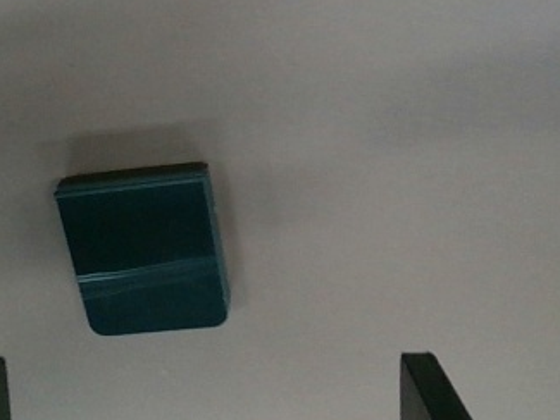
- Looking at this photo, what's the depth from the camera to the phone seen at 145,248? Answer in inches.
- 12.4 in
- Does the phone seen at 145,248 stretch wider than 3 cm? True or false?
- true
